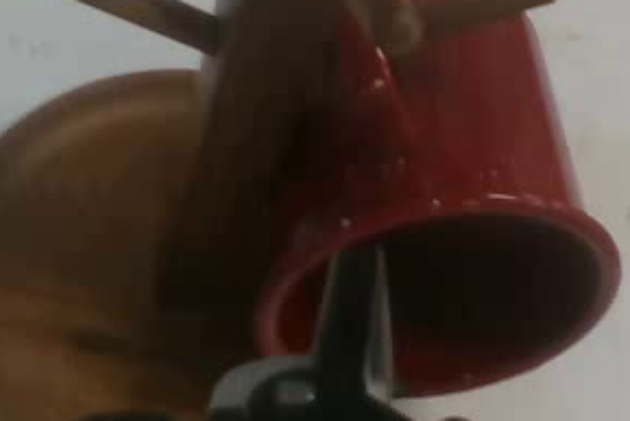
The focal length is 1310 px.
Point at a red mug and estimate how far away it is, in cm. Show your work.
Pixel: (437, 160)
Edge pixels: (272, 218), (579, 198)
Span in pixels = sqrt((579 - 272)^2 + (218 - 198)^2) = 308 px
True span: about 8.2 cm
Depth = focal length * true span / span in pixels = 1310 * 8.2 / 308 = 34.9 cm
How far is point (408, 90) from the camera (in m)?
0.35
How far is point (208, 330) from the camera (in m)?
0.41
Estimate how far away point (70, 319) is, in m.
0.40
